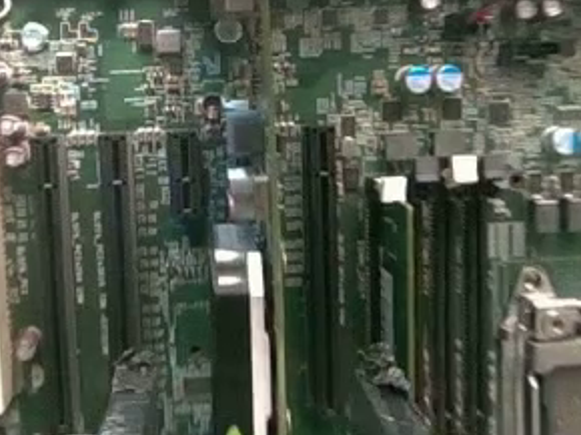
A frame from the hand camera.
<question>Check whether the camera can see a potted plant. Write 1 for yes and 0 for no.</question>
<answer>0</answer>
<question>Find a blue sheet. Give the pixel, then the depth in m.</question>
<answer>There isn't a blue sheet in this view.</answer>
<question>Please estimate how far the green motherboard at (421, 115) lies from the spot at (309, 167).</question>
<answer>approximately 0.039 m</answer>
